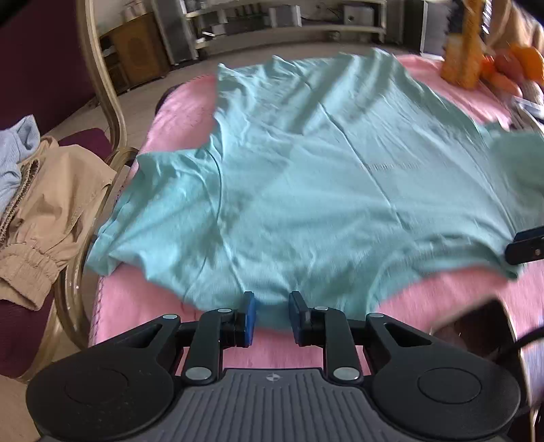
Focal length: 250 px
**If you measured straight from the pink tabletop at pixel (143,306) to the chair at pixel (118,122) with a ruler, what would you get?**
12.6 in

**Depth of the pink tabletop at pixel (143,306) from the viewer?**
6.7 in

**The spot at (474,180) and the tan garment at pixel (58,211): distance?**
16.4 in

